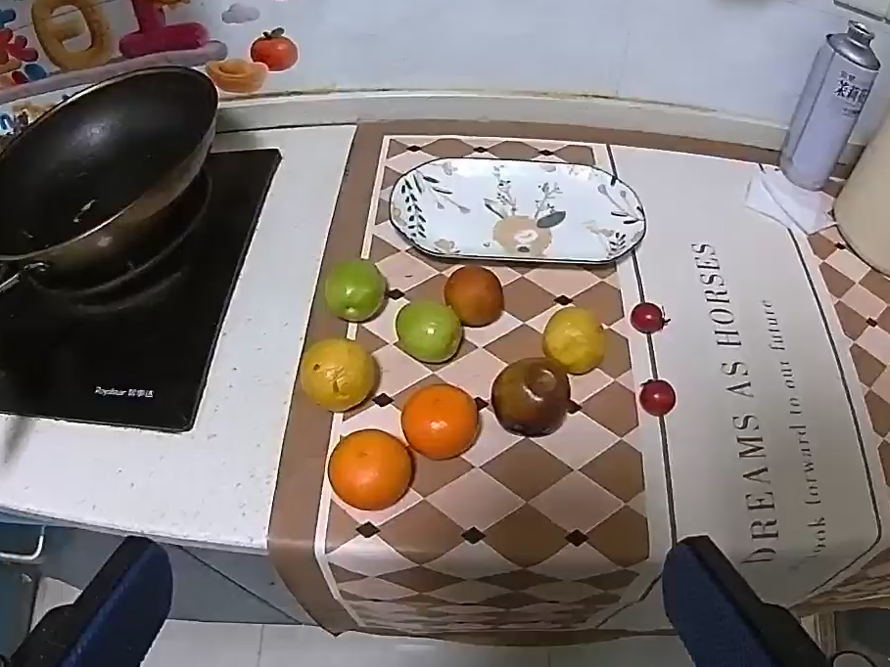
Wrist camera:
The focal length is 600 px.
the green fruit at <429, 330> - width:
0.059 meters
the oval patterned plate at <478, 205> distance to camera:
0.651 meters
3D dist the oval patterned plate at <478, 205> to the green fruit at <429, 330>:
0.205 meters
